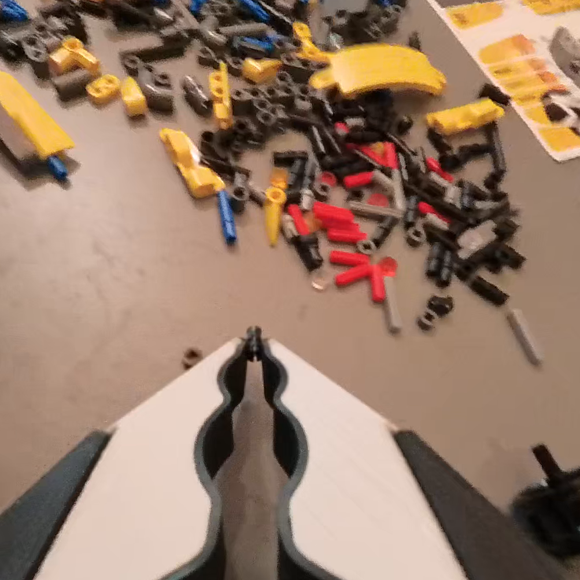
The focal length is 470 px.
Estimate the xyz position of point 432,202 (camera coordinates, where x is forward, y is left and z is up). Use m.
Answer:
(0.220, -0.061, 0.034)

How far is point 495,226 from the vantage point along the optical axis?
0.220 metres

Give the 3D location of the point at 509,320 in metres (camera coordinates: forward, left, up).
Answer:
(0.198, -0.089, -0.015)

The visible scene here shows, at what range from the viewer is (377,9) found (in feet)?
0.930

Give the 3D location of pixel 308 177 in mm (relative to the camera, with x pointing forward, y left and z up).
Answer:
(214, -7, 44)

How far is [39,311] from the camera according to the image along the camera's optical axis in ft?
0.527

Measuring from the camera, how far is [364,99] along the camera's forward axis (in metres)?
0.247

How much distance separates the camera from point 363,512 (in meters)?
0.073

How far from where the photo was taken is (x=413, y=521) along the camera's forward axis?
71 millimetres

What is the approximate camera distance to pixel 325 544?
0.066 meters

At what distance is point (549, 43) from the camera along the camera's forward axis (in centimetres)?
31.2

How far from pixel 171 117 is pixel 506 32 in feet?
0.667

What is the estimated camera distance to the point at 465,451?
16.3 cm
